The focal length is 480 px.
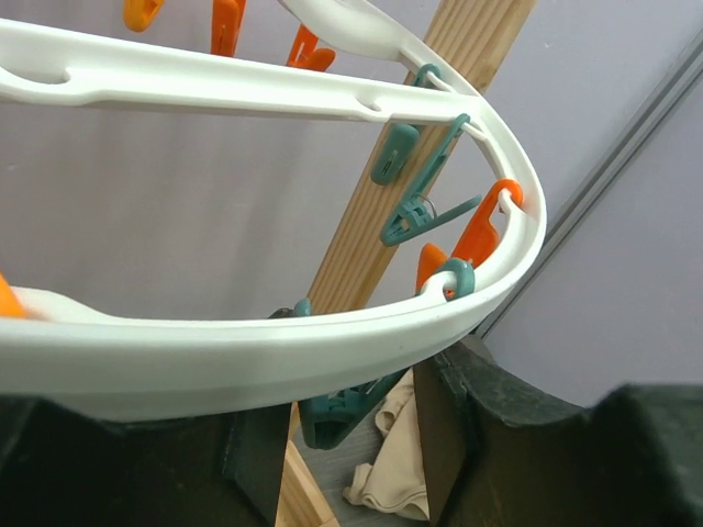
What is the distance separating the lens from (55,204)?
42.7 centimetres

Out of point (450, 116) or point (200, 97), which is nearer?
point (200, 97)

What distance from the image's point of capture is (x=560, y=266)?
2.504 feet

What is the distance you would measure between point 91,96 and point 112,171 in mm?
365

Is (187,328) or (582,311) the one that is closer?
(187,328)

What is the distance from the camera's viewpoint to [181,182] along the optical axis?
46.2 centimetres

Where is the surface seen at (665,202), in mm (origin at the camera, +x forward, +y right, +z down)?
(637, 430, -84)

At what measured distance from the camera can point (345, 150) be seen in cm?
51.1

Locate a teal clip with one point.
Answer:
(335,423)

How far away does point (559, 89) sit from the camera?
583 mm

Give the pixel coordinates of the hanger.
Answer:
(225, 351)

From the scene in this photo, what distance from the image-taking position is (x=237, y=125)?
445 millimetres

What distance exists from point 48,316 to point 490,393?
0.069 metres

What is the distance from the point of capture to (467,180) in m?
0.618

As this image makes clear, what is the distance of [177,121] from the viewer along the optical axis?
0.421m

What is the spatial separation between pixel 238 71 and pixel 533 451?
124 millimetres

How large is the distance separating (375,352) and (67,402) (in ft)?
0.166

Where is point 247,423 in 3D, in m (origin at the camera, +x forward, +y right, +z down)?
(0.082, -0.018, 0.028)
